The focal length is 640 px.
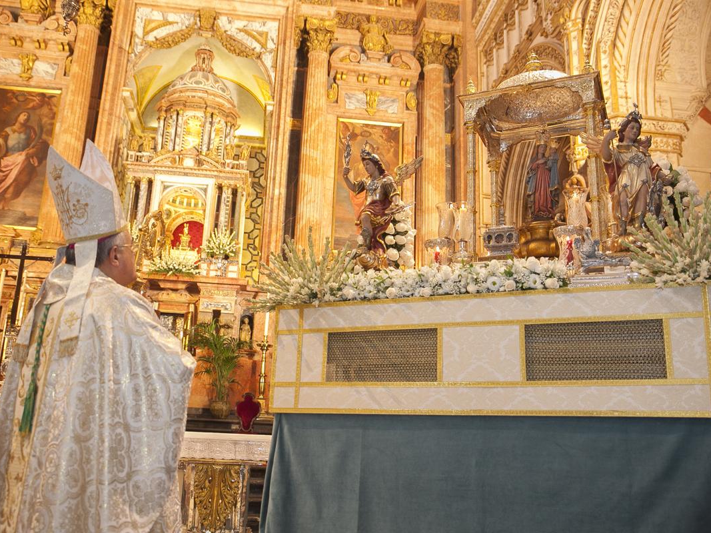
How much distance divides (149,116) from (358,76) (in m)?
6.30

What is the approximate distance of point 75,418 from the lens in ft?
8.60

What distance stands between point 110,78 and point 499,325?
36.7ft

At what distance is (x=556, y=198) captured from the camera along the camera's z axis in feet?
19.5

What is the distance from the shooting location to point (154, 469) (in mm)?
2628

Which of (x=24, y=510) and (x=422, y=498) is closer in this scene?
(x=24, y=510)

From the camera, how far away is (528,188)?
6.06 meters

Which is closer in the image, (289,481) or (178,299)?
(289,481)

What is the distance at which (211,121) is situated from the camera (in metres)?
14.0

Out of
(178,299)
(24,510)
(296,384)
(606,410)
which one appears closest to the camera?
(24,510)

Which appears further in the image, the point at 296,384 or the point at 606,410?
the point at 296,384

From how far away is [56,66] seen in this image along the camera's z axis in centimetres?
1263

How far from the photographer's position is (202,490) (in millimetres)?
4301

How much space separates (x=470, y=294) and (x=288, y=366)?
1248 mm

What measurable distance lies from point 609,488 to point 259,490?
354cm

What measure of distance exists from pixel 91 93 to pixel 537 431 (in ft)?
39.2

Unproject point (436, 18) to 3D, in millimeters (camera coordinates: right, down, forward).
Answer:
(1718, -5249, 13551)

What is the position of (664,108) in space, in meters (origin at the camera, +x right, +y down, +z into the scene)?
(4.06, -2.08, 8.46)

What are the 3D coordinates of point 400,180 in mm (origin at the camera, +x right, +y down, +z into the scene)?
(390, -754, 5593)

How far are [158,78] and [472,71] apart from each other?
7.81m

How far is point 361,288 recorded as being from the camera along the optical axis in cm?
405

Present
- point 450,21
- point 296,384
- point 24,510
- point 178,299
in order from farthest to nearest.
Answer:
1. point 450,21
2. point 178,299
3. point 296,384
4. point 24,510

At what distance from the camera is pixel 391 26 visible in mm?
13928
